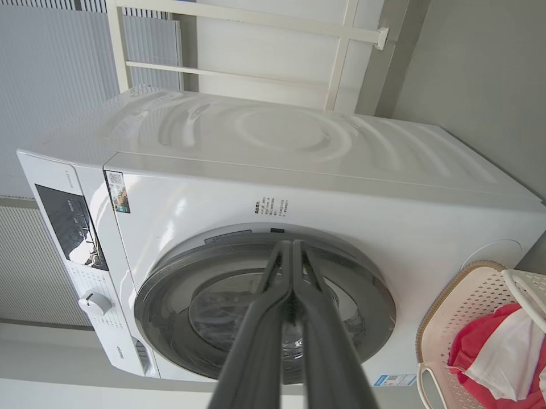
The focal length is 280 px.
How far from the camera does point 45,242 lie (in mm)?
1498

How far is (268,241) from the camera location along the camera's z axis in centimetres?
39.6

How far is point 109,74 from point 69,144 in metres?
0.857

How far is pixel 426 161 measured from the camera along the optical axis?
51.5 cm

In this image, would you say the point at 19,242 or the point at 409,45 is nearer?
the point at 409,45

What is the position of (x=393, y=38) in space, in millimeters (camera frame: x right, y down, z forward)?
(415, -573, 938)

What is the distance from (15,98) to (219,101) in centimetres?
105.9

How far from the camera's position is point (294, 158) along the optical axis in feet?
1.517

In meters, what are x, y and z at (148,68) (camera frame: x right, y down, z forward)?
(-0.495, -0.541, 1.114)

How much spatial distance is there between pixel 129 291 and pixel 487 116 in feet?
2.690

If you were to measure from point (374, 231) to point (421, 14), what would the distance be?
859mm

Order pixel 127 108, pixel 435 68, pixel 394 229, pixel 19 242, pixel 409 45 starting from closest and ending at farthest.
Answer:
pixel 394 229, pixel 127 108, pixel 435 68, pixel 409 45, pixel 19 242

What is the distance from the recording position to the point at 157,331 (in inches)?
20.46

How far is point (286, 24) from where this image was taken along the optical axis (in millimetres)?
1015

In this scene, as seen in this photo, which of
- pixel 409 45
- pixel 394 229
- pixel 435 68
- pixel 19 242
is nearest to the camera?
pixel 394 229

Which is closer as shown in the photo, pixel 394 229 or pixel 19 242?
pixel 394 229

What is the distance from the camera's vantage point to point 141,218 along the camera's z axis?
1.406ft

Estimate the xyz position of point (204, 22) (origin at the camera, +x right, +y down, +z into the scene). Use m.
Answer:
(-0.263, -0.699, 1.068)

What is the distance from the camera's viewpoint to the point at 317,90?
1180 mm

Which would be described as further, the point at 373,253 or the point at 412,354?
the point at 412,354

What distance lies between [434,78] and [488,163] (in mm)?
394

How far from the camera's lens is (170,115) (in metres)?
0.567

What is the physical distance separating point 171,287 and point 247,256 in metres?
0.157
